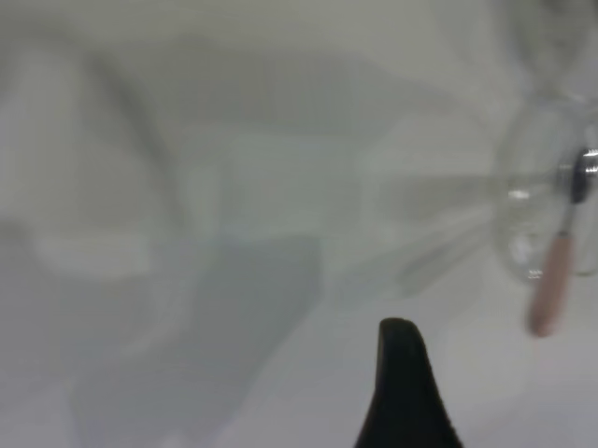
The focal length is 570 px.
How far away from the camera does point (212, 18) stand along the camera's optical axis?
0.153 m

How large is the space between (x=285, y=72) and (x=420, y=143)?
0.222 feet

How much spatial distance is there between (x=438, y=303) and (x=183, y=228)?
12.2 centimetres

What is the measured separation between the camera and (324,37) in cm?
17.9

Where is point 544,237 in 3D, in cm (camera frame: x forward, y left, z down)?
(28.3, -11.7, 0.3)

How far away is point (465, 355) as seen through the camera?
0.820 ft

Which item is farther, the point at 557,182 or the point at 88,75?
the point at 557,182

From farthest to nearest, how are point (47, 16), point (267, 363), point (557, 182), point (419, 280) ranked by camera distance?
1. point (557, 182)
2. point (419, 280)
3. point (267, 363)
4. point (47, 16)

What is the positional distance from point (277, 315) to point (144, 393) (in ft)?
0.152

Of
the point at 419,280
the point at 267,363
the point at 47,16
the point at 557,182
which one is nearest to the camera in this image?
the point at 47,16

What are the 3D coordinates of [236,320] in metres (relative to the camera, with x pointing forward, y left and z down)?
(0.169, 0.020, 0.027)

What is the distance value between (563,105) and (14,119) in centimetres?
24.6

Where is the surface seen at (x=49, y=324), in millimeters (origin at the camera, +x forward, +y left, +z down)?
(135, 59, 22)

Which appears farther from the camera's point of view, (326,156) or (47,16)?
(326,156)

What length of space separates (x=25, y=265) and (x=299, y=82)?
0.093 m

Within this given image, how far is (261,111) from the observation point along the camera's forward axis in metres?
0.167

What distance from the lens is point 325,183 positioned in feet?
0.611

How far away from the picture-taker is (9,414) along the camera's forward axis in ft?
0.429

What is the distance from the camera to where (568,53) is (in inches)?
10.87

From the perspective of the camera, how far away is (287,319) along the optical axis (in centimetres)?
18.2

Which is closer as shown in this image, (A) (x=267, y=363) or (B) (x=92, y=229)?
(B) (x=92, y=229)

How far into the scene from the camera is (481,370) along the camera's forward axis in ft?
0.852
